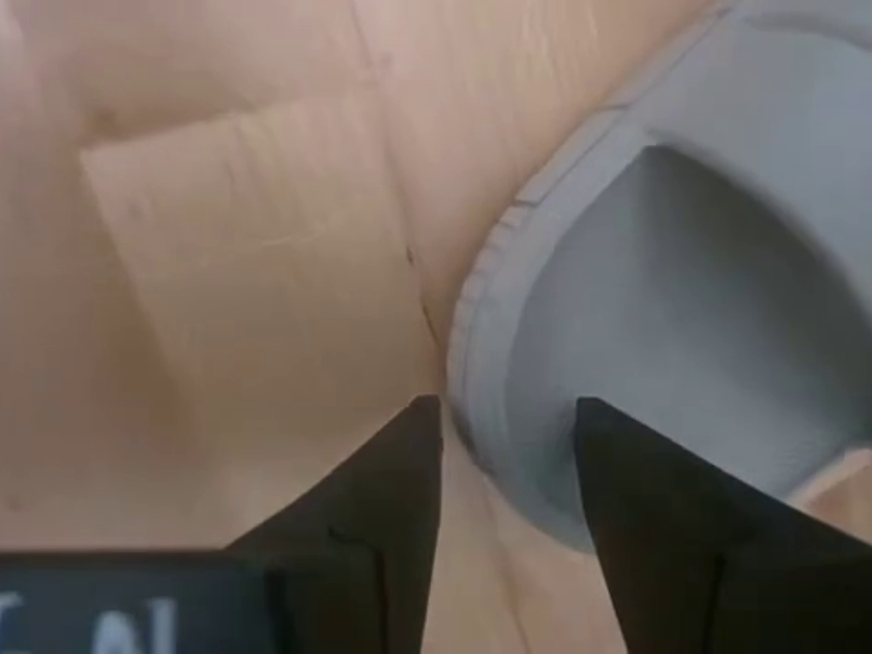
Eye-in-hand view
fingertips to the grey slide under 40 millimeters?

nope

